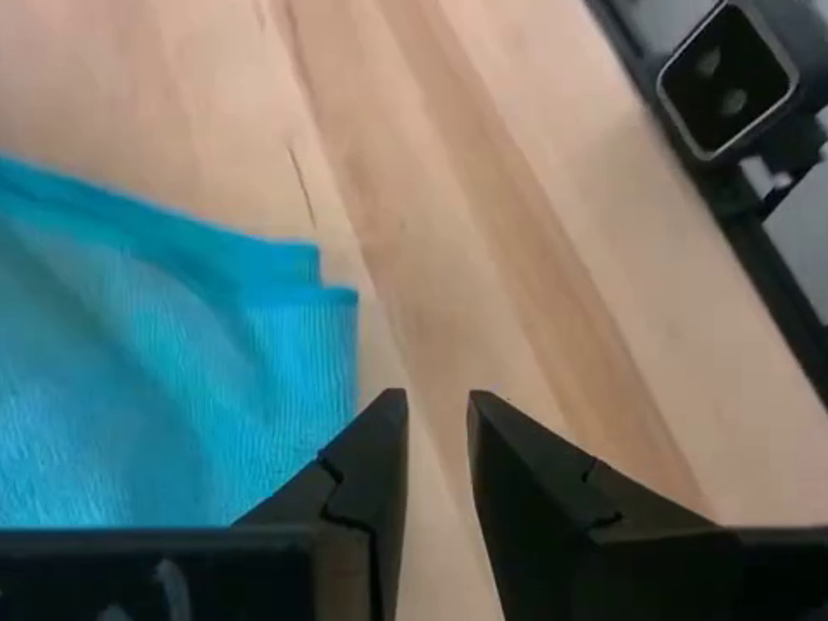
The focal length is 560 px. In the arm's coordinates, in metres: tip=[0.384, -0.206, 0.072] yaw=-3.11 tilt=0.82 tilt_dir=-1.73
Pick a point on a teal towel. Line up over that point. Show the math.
Teal towel: at (94, 347)
Where the gripper would land: (383, 469)
Error right in the image ≈ -0.081 m
Error up in the image ≈ 0.026 m
Image right, in the arm's axes = (cos(yaw), sin(yaw)) = (cos(-3.11), sin(-3.11)) = (-1.000, -0.032)
Image up, in the arm's axes = (-sin(yaw), cos(yaw)) = (0.032, -1.000)
Move = error right × image right + error up × image up = -0.081 × (-1.000, -0.032) + 0.026 × (0.032, -1.000) = (0.082, -0.023) m
New position = tip + move = (0.384, -0.206) + (0.082, -0.023) = (0.466, -0.229) m
Distance to move = √(0.082² + (-0.023)²) = 0.085 m
Lined up before moving (within 0.02 m)? 0.085 ≥ 0.02, so no
